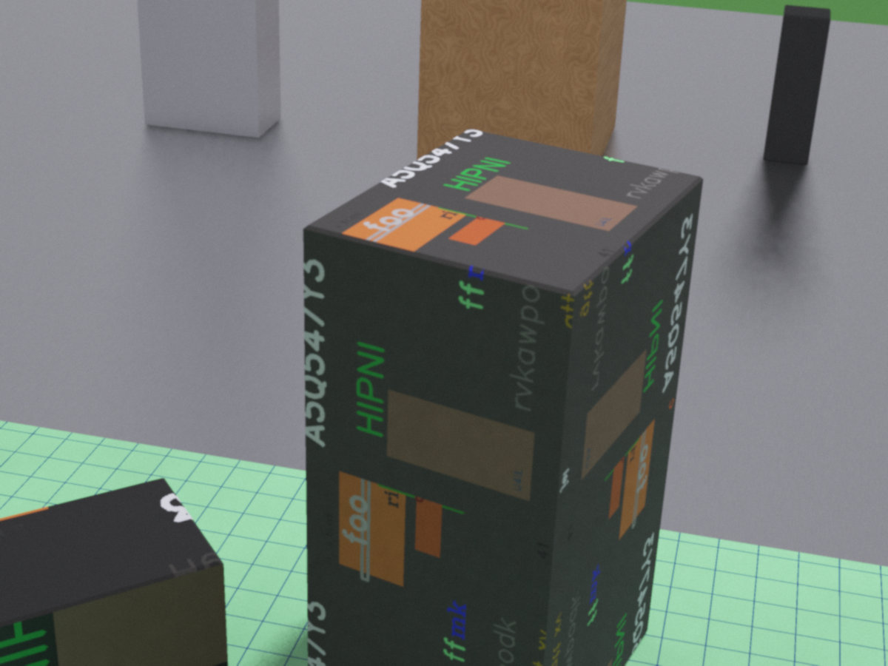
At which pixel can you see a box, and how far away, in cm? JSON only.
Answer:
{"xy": [492, 405], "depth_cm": 30.7}

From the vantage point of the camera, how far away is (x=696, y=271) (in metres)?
2.777

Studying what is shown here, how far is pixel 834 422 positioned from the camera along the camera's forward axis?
7.466 feet

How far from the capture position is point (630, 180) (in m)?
0.345

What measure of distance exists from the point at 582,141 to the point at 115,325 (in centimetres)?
112.9

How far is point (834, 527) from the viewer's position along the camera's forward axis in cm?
201.2

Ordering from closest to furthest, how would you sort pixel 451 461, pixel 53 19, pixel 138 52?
pixel 451 461, pixel 138 52, pixel 53 19

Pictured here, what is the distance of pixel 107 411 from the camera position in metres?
2.229

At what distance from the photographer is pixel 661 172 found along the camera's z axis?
1.150 feet

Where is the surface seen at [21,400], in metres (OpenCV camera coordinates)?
(-0.663, 0.106, 2.248)

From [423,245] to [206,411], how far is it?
1.973 m

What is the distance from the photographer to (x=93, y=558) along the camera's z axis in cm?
36.4

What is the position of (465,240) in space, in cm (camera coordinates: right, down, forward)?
(0.5, -2.0, 30.8)

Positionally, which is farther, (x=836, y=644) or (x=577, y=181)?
(x=836, y=644)

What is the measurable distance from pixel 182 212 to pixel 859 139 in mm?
1673

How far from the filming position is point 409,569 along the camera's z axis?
338 millimetres

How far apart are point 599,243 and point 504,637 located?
3.72 inches

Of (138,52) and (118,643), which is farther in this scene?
(138,52)
